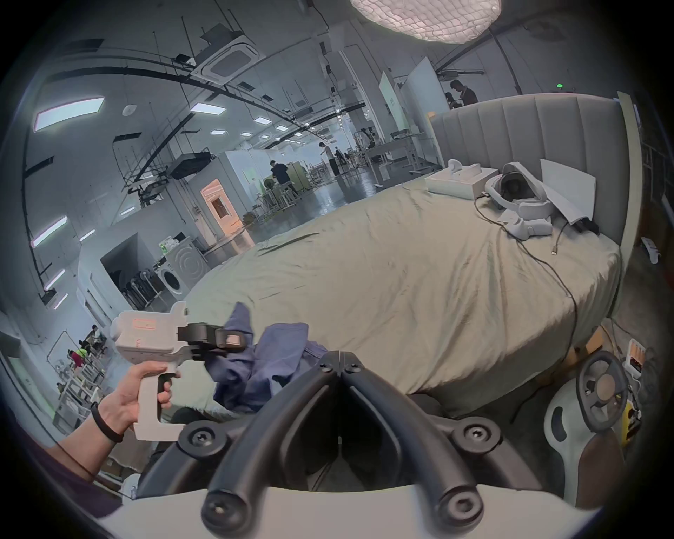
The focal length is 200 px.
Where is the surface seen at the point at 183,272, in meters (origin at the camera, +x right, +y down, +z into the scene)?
(-2.173, 0.043, 2.281)

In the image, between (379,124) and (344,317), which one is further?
(379,124)

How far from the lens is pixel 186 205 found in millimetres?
6131

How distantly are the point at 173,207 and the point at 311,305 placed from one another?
8.691m

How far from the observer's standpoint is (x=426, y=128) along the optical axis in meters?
2.761

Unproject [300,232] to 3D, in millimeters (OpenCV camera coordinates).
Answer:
(-205, -208, 1089)

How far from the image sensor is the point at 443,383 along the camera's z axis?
0.222m

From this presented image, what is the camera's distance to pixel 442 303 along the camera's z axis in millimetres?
331

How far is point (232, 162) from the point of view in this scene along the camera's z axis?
5924 millimetres

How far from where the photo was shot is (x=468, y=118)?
22.81 inches

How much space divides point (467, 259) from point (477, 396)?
0.945ft

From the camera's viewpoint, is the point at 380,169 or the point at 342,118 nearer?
the point at 380,169

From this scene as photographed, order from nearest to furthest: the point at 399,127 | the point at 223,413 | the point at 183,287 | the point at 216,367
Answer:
the point at 216,367 < the point at 223,413 < the point at 183,287 < the point at 399,127

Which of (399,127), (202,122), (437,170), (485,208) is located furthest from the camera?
(202,122)

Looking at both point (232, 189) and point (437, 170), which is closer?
point (437, 170)

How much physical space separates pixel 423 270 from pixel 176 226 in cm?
862.5

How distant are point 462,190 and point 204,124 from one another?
818.3cm

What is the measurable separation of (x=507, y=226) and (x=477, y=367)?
1.271 feet

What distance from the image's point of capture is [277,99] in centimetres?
548.2

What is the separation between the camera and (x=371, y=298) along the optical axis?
42.6 cm

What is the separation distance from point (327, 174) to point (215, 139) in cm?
456.3

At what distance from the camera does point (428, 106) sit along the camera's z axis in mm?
2229

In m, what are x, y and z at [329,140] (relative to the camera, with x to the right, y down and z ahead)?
(-0.260, -4.555, 6.132)
